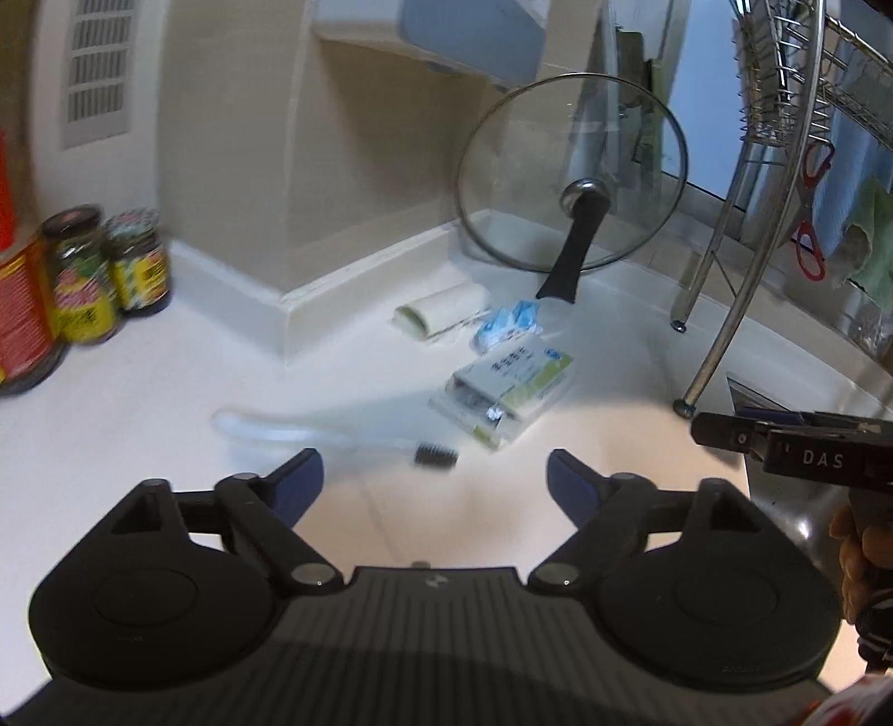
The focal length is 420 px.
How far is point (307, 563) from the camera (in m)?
0.063
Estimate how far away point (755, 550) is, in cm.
5.3
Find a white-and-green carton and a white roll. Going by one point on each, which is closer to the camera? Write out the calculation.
White-and-green carton: at (505, 386), depth ≈ 33.1 cm
White roll: at (444, 310), depth ≈ 41.8 cm
Depths: 33.1 < 41.8
Closer to the camera: white-and-green carton
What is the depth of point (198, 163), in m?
0.304
